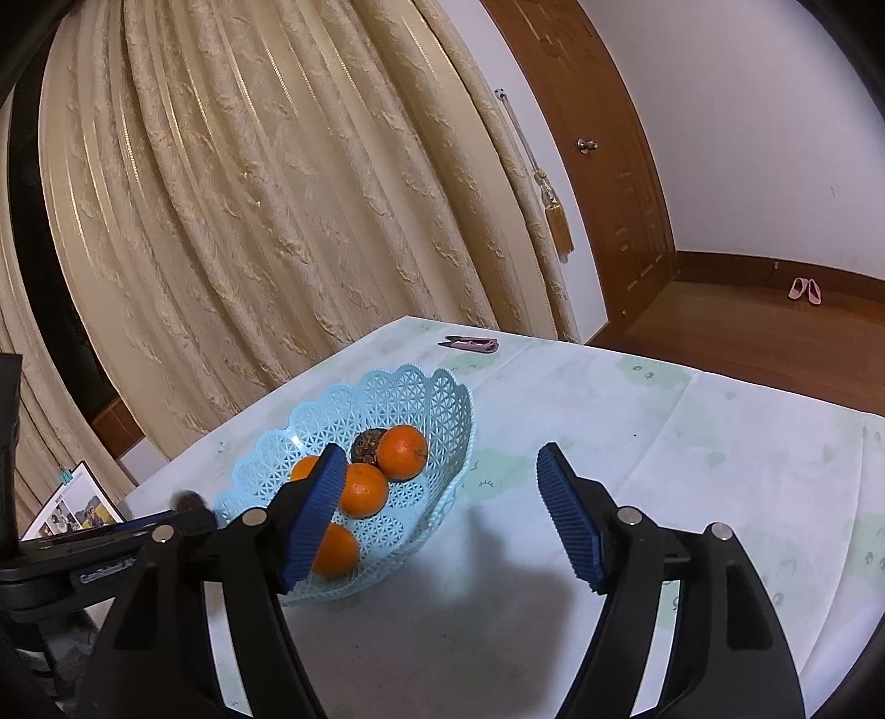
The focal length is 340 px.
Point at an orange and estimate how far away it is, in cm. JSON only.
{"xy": [401, 455], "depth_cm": 22.6}
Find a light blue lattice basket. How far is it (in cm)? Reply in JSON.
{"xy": [437, 405], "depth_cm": 25.5}
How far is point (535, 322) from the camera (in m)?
0.962
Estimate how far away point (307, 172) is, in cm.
67.9
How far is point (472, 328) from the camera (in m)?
0.446
